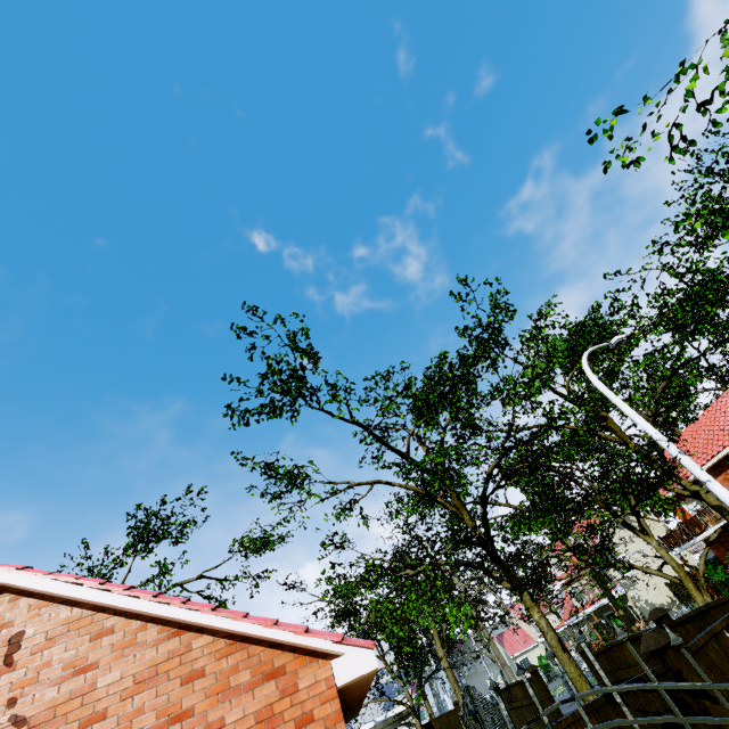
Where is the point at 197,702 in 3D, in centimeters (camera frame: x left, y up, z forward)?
(230, -466, 503)

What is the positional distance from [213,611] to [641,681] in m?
5.46

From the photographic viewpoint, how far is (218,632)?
18.4 ft

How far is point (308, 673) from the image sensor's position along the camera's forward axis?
5.29 m

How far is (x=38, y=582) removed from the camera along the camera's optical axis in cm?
573

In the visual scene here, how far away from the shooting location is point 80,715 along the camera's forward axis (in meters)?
4.89

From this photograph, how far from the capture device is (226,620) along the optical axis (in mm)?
5477

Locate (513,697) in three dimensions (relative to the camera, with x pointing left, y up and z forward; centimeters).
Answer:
(-491, -1101, 1205)

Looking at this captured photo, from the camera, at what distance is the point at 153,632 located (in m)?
5.57

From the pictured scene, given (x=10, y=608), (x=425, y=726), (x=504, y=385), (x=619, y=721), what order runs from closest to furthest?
(x=619, y=721) < (x=10, y=608) < (x=504, y=385) < (x=425, y=726)

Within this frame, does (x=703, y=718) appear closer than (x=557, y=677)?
Yes

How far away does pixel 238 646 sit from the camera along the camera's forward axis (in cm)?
549

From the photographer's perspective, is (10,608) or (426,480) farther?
(426,480)

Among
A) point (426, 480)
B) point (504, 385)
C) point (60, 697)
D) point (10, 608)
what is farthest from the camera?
point (426, 480)

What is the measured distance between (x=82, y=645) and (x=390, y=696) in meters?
20.1

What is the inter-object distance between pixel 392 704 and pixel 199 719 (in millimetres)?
17956

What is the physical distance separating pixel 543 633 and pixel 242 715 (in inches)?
507

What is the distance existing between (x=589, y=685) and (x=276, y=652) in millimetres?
12960

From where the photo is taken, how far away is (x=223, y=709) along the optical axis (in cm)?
499

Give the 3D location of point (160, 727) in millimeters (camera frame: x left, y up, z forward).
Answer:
(2715, -4817, 4840)

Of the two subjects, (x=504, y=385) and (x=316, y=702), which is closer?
(x=316, y=702)

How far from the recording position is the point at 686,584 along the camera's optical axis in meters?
8.66

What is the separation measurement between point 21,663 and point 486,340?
616 inches
